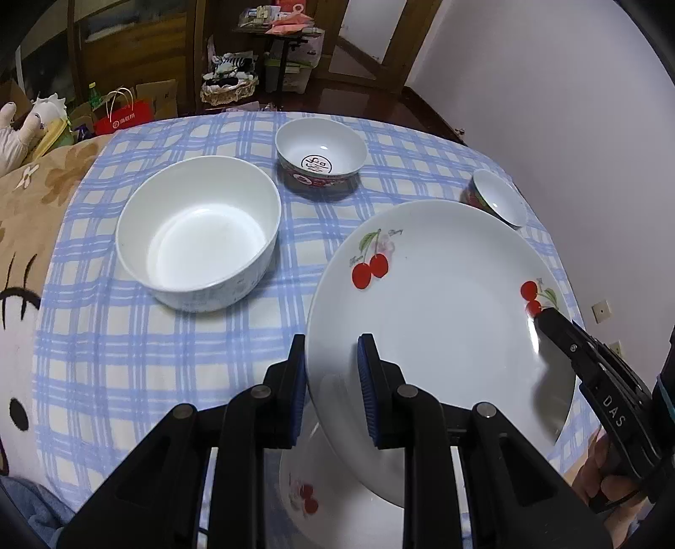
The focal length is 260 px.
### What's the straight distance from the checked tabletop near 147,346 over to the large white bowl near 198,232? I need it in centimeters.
Approximately 12.7 cm.

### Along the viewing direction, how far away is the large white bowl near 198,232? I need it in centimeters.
Approximately 24.5 cm.

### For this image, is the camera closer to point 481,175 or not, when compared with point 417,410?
No.

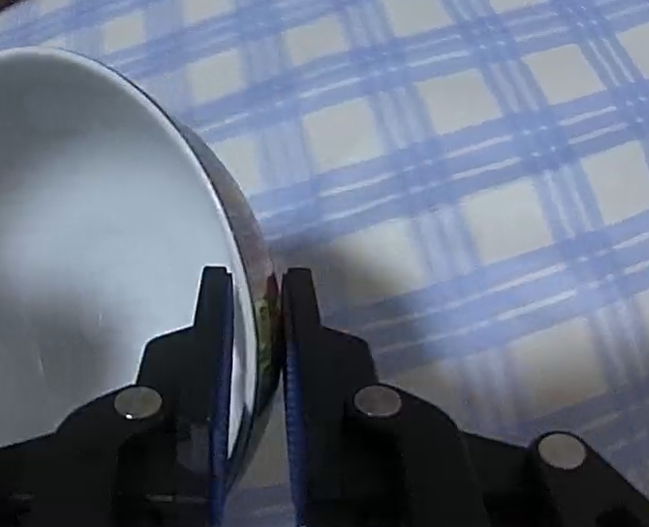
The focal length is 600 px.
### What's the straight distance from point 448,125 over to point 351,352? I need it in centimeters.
Approximately 15.9 cm.

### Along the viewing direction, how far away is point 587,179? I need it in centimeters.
Approximately 21.4 cm.

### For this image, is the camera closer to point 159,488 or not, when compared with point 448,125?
Yes.

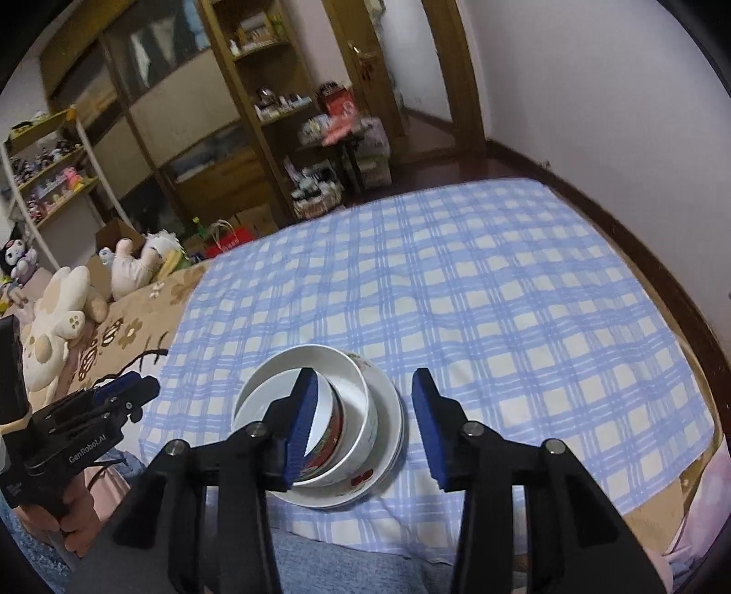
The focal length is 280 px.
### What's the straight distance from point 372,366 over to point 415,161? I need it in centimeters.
Approximately 208.6 cm.

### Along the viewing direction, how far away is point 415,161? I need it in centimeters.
Approximately 198.8 cm.

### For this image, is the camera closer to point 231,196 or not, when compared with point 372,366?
No.

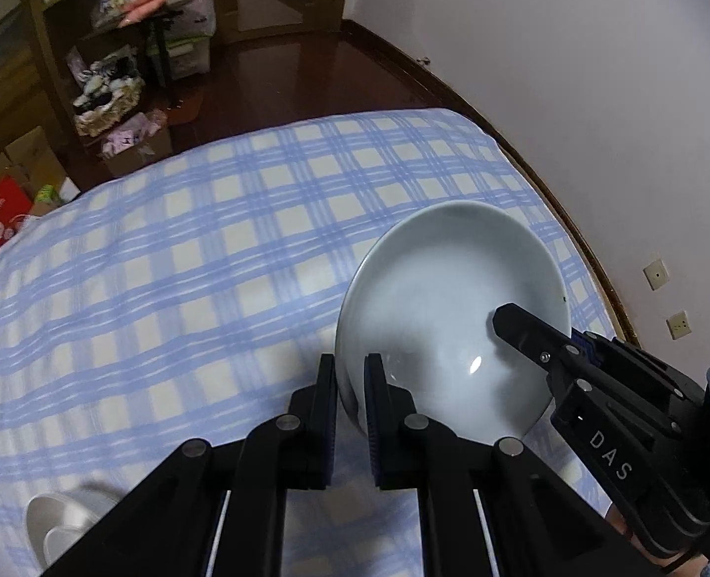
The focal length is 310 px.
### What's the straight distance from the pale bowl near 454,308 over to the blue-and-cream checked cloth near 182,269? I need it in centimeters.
Approximately 21.4 cm.

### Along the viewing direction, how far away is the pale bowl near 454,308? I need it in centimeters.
Approximately 15.5 cm.

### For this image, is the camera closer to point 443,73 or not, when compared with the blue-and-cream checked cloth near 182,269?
No.

